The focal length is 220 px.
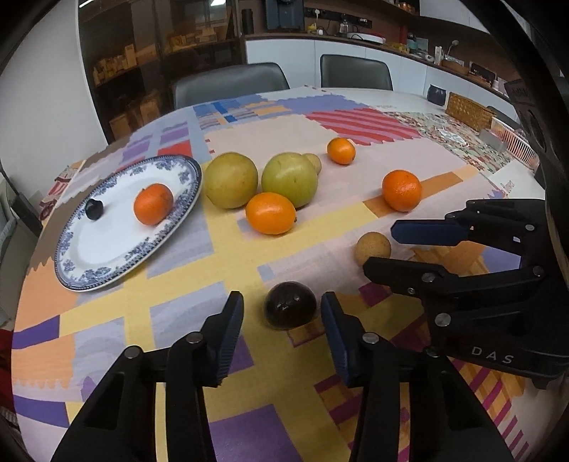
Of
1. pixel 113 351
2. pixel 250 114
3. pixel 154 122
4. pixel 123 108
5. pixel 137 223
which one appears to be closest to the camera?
pixel 113 351

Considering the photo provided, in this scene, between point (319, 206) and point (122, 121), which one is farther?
point (122, 121)

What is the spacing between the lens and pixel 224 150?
0.281 m

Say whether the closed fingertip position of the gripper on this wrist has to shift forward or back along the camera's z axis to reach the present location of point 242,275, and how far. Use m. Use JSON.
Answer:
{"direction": "forward", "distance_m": 0.019}

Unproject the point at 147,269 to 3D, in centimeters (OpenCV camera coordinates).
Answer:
(-11.0, 2.3, 15.4)

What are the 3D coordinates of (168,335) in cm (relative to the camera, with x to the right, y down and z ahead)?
(-7.5, 6.2, 12.1)

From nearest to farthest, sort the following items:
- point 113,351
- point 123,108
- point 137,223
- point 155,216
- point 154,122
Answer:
point 113,351 < point 155,216 < point 137,223 < point 154,122 < point 123,108

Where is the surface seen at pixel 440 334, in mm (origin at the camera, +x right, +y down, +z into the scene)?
(61, 36, 62)

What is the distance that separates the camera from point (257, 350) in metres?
0.116

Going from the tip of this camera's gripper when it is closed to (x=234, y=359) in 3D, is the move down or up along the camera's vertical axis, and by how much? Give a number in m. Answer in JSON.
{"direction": "down", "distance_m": 0.034}

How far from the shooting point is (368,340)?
0.073 metres

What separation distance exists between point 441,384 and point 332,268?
0.359 feet

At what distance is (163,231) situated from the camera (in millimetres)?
165

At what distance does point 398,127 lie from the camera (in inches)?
13.40

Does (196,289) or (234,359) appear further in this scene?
(196,289)

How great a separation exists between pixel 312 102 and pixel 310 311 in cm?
50.0

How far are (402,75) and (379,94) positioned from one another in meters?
1.099

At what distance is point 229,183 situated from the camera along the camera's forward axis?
0.549 ft

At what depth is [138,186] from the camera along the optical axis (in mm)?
236

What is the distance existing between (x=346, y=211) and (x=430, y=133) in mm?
369

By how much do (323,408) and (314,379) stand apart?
19 millimetres

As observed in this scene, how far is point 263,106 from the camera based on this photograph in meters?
0.430

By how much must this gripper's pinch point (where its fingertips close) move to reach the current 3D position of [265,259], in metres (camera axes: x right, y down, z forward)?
(-0.012, -0.022, 0.027)

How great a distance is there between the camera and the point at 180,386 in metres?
0.051

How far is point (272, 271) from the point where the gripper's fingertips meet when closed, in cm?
2.6

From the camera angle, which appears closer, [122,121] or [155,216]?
[155,216]

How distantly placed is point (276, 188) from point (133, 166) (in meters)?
0.248
